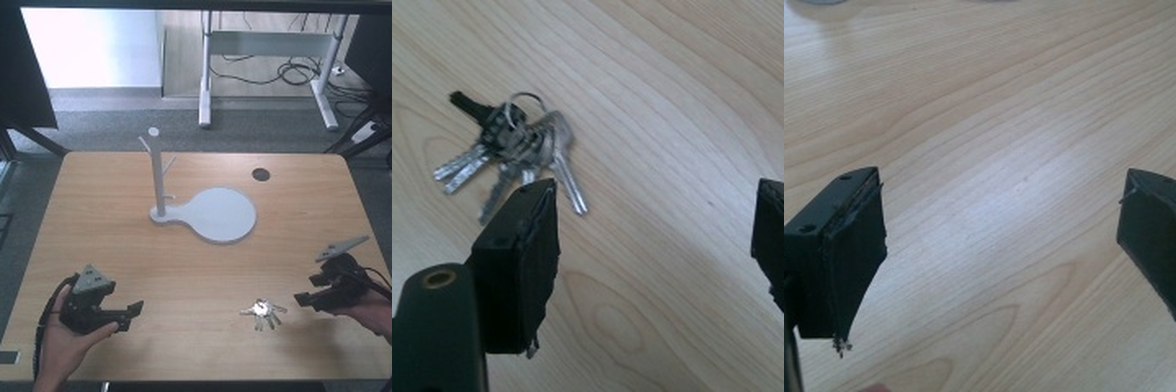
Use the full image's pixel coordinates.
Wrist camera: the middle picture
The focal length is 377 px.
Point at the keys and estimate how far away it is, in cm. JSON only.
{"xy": [510, 151], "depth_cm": 17.4}
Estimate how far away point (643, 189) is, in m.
0.170
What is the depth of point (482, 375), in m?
0.050
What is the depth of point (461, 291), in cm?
6.4
